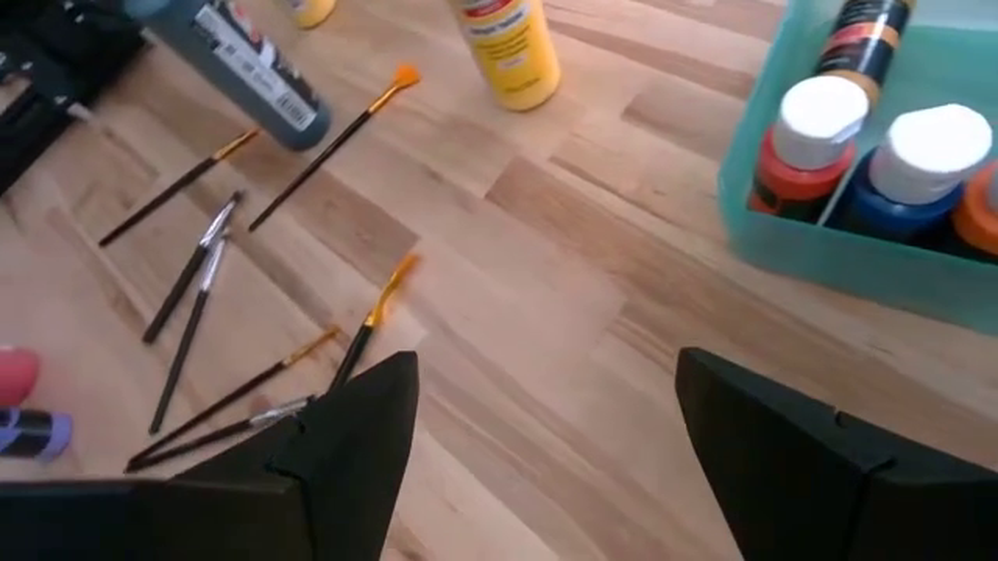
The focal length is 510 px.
Seen from the camera, in which direction would pushing the white-capped blue bottle near <206, 28> sideways first bring it nearer to the small yellow-and-orange bottle near <504, 24>: right or left?
A) right B) left
A) right
Flicking between left and right images of a stereo camera here, which would appear to jump more: the white cap near <827, 103> or the small yellow-and-orange bottle near <504, 24>?
A) the small yellow-and-orange bottle B) the white cap
B) the white cap
After mirroring the image horizontally, which of the two has the smaller x coordinate, the small yellow-and-orange bottle near <504, 24> or the white-capped blue bottle near <206, 28>?
A) the white-capped blue bottle B) the small yellow-and-orange bottle
B) the small yellow-and-orange bottle
Nudging the white cap near <827, 103> sideways with fingers on its left side in the camera's view: away from the gripper or toward the gripper?
A) toward the gripper B) away from the gripper
B) away from the gripper
